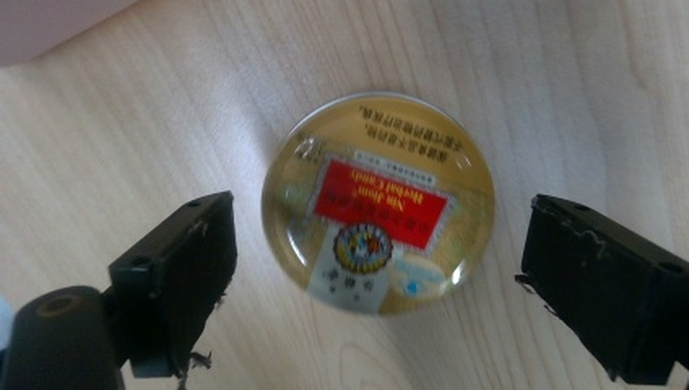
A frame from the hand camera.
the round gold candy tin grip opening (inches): 3.2
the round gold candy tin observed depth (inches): 4.8
